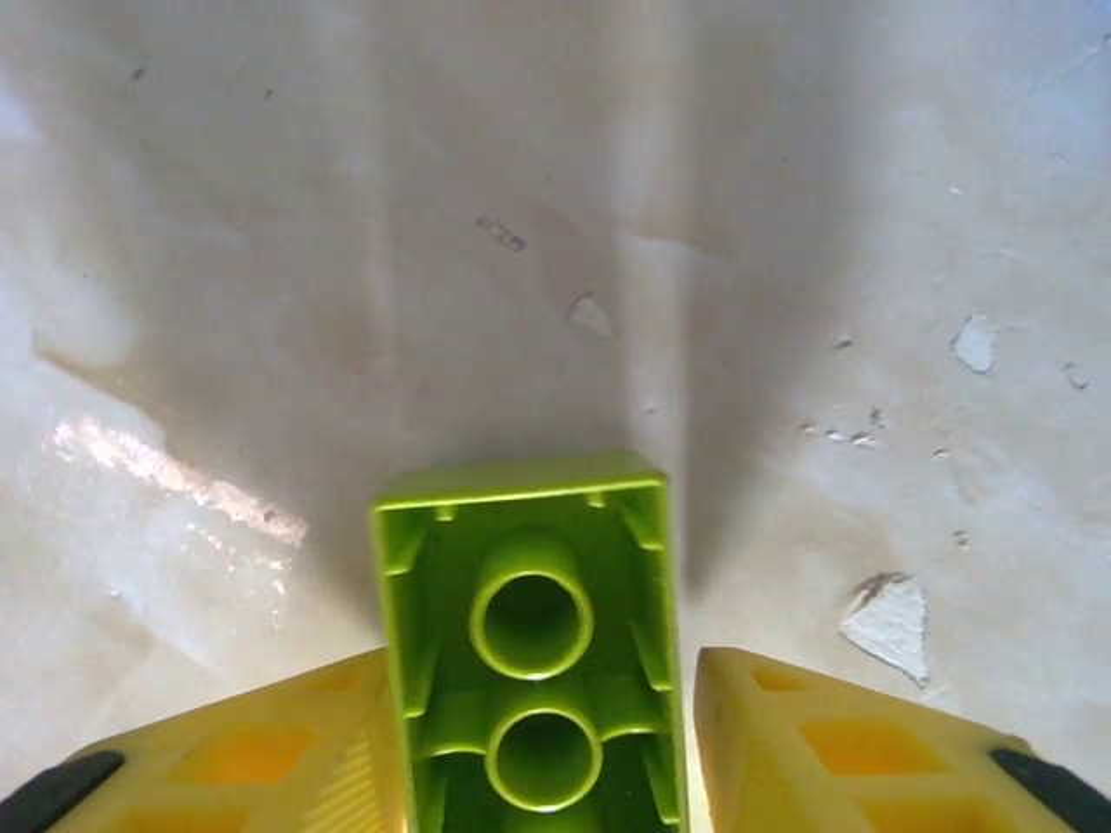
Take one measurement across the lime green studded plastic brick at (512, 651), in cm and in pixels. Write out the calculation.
Physical span ~ 3.3 cm
Endpoints: (391, 660), (674, 640)
Span in the image = sqrt((674 - 391)**2 + (660 - 640)**2) = 284 px
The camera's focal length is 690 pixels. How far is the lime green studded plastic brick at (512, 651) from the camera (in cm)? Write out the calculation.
Depth = focal length * physical span / span in the image = 690 * 3.3 / 284 = 8.0 cm
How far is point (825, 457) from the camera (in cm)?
9.7
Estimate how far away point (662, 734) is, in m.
0.084
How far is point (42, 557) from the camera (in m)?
0.093
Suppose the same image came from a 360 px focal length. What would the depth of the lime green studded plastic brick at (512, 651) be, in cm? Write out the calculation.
Depth = focal length * physical span / span in the image = 360 * 3.3 / 284 = 4.2 cm
